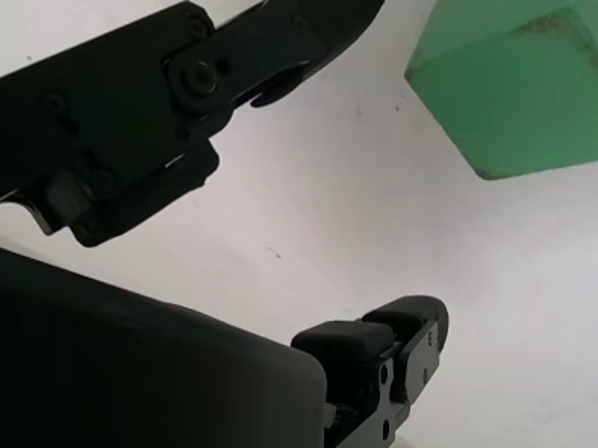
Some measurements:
farther from lens, the point at column 569, row 410 or the point at column 482, row 94:
point at column 569, row 410
lens-to-point at column 242, row 167 distance (cm):
33
front-most of the point at column 560, row 164, the point at column 386, row 218:
point at column 560, row 164
the point at column 315, row 108 depth (from camera) (cm):
27
distance from camera to the point at column 400, row 53 (cm):
22
distance between the point at column 315, row 108 and the point at column 386, row 218 (cm):
8
